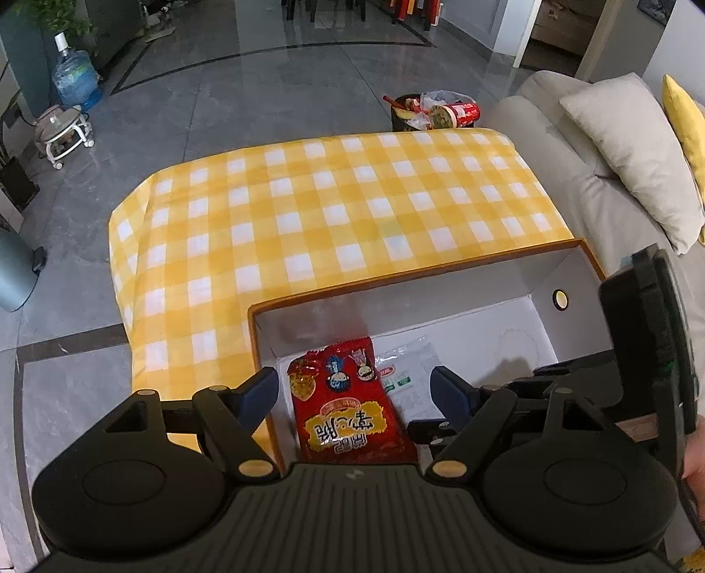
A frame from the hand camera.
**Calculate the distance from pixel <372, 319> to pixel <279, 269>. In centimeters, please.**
12.8

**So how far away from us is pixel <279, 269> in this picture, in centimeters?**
34.8

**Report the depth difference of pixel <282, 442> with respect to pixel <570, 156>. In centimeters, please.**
-36.4

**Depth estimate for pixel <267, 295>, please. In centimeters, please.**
33.2

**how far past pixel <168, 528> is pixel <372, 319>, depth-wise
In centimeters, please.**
23.7

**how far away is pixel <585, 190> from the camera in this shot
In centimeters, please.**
52.1

